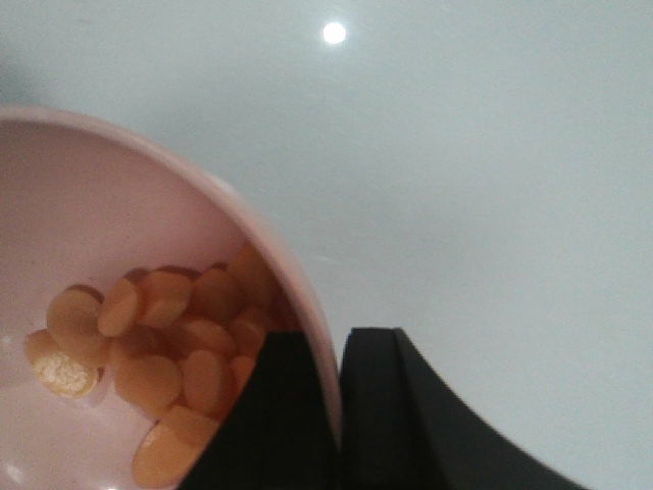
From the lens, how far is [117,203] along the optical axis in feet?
0.467

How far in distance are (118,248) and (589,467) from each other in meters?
0.233

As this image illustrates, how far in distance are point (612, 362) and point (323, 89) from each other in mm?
205

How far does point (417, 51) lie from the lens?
0.276 metres

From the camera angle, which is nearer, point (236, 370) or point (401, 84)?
point (236, 370)

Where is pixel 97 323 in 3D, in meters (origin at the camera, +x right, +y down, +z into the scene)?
(-0.072, 0.028, 0.161)

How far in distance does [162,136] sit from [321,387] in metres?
0.225

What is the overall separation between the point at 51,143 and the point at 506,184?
21.8cm

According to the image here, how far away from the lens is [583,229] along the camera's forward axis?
0.863 ft

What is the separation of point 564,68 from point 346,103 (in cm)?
11.6

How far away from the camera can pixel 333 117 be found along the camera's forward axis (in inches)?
10.91

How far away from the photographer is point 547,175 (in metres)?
0.267

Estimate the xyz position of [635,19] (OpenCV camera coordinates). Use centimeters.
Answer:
(16.2, -11.1, 26.4)

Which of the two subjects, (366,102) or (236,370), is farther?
(366,102)

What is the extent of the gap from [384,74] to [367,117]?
26 mm

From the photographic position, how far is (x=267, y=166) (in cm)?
27.8

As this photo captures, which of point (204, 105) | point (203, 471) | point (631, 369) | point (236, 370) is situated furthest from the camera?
point (204, 105)

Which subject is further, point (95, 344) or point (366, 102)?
point (366, 102)

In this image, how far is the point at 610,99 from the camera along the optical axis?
0.863 feet

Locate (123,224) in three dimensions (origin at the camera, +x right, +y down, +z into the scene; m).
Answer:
(-0.059, -0.003, 0.148)

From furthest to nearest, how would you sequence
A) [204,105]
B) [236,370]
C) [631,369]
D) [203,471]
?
1. [204,105]
2. [631,369]
3. [236,370]
4. [203,471]

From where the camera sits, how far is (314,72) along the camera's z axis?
0.281m

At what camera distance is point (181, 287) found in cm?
15.7
